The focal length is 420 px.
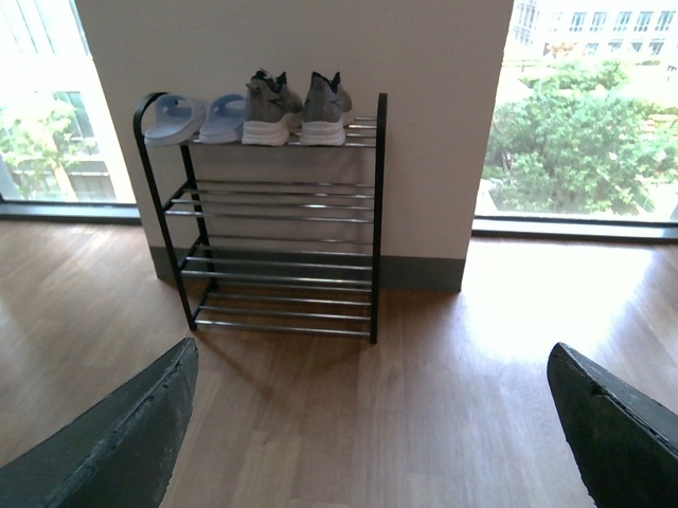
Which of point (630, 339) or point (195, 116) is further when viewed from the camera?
point (630, 339)

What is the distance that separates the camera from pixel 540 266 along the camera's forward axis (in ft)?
4.48

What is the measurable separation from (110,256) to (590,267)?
159.8cm

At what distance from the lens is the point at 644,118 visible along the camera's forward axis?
1.29 metres

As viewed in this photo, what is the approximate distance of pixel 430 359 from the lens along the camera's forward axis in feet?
3.38

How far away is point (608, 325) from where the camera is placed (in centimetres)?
113.5

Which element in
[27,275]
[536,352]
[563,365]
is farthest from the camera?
[27,275]

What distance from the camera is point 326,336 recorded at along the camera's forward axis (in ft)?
3.60

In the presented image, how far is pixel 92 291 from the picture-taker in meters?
1.28

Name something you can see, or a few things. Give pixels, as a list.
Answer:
- whole shoe rack (278,227)

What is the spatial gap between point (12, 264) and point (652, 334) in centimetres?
196.4

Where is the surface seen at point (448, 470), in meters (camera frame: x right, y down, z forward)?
(0.211, 0.406, 0.804)

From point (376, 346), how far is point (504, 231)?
0.70m

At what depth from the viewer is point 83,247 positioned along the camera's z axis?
1483mm

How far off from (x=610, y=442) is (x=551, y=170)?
4.961 ft

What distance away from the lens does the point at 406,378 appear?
38.73 inches

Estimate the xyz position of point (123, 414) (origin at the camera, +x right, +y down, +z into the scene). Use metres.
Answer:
(-0.037, 0.027, 0.072)
